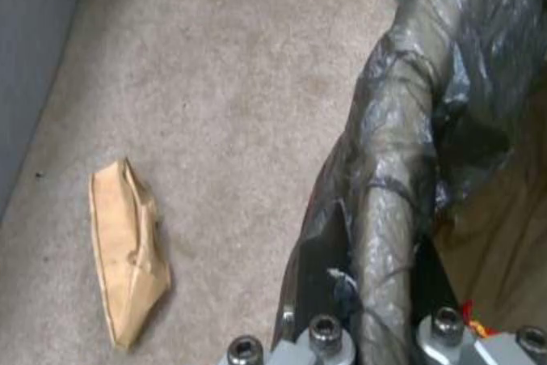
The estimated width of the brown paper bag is 8.4 cm.
